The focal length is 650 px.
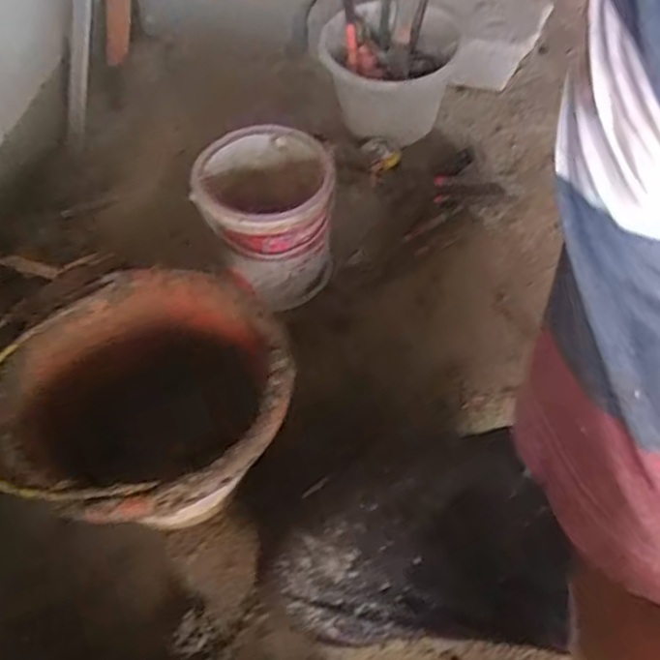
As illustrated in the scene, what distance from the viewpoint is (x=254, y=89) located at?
1.230 metres

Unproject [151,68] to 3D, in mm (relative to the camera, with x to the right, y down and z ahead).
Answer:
(-306, -448, 1114)

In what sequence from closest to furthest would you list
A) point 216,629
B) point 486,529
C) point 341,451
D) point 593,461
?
point 593,461
point 486,529
point 216,629
point 341,451

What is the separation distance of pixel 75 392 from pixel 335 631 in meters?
0.354

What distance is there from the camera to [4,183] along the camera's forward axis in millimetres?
960

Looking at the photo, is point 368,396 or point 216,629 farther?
point 368,396

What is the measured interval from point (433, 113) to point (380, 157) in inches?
4.60

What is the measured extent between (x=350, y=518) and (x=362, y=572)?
0.153ft

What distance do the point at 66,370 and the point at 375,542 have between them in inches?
14.40

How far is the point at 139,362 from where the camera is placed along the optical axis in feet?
2.375

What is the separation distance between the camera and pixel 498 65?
1.129m

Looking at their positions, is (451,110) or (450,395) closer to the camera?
(450,395)

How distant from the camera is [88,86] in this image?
101.7 cm

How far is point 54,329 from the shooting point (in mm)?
679

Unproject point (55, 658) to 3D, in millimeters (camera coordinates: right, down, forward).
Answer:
(-281, 337, 666)

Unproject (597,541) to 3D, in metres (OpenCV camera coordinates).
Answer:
(0.102, 0.080, 0.247)

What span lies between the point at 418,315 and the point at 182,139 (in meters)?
0.549

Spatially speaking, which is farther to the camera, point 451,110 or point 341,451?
point 451,110

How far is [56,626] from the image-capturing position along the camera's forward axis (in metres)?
0.685

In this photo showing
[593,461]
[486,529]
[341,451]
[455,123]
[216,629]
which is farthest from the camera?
[455,123]

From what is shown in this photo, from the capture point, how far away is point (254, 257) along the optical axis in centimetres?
82.2

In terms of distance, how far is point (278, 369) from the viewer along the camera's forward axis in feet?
2.105

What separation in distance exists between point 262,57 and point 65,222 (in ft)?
1.613
